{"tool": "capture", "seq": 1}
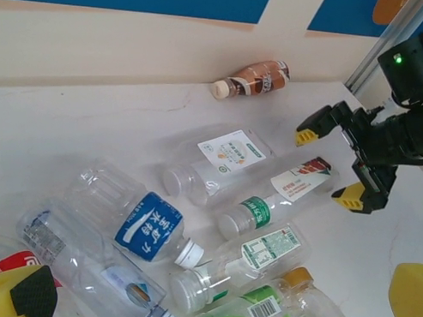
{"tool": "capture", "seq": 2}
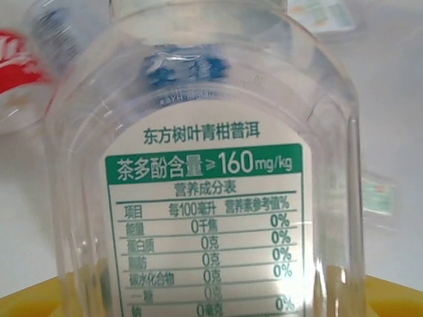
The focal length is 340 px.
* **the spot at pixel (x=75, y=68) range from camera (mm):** 250
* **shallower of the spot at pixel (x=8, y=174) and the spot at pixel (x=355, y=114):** spot at pixel (x=8, y=174)
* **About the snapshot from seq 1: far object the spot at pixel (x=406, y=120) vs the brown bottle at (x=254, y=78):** brown bottle at (x=254, y=78)
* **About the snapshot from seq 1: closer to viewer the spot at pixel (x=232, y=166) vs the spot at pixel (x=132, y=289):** spot at pixel (x=132, y=289)
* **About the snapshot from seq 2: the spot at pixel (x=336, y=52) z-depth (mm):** 416
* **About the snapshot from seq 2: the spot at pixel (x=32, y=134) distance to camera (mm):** 266
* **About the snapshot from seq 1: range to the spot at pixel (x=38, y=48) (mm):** 460
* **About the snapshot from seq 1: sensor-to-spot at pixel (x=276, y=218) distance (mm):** 435
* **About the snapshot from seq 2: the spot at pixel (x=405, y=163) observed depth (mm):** 398
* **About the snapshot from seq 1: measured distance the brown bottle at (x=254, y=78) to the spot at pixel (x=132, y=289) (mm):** 440
